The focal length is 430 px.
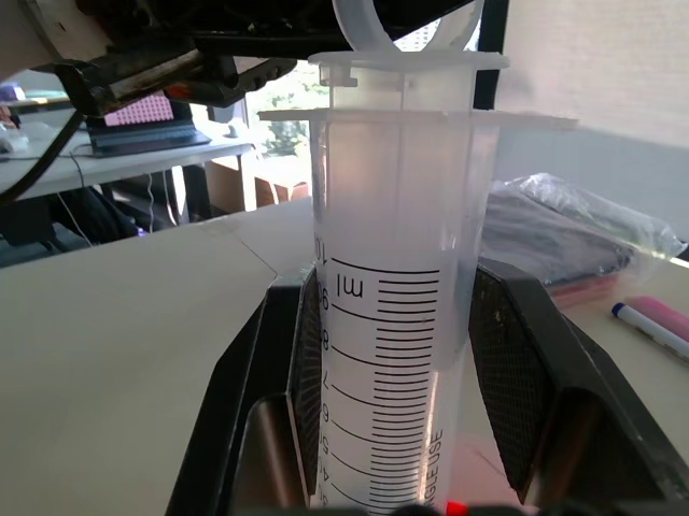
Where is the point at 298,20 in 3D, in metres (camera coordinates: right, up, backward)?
(-0.008, 0.045, -0.079)

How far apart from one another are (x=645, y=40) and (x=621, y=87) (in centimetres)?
6.9

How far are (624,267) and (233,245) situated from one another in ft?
1.51

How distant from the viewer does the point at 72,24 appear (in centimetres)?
11.7

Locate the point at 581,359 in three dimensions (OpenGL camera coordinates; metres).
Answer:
(0.036, -0.015, -0.062)

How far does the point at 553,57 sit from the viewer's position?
747 millimetres

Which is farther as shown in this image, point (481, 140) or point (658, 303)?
point (658, 303)

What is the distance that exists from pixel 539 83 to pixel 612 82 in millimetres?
132

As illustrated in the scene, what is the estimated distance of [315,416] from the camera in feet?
0.27

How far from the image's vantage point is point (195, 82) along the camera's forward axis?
120mm

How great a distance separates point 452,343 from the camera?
0.09m

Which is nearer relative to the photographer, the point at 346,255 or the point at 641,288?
the point at 346,255

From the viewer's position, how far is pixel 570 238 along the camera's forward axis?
437 mm

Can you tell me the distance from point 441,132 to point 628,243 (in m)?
0.45

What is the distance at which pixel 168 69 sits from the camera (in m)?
0.11

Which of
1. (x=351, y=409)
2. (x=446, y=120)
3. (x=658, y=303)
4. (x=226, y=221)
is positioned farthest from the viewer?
(x=226, y=221)

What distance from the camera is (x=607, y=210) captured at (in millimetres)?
458
